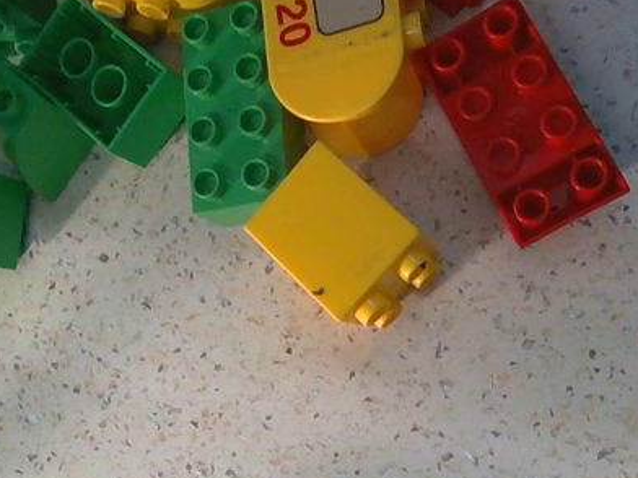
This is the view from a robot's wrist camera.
In the camera image, which one lacks the other on its left side: the studs-up red brick near 521,119 or the small yellow brick near 339,234? The small yellow brick
Which side of the small yellow brick near 339,234, right or left from the camera's view, is nearer to the studs-up red brick near 521,119 for a hand to reach in? Right
With y measured upward from the image's bottom edge, which of the studs-up red brick near 521,119 or the small yellow brick near 339,234 comes first when sorting by y descending? The studs-up red brick
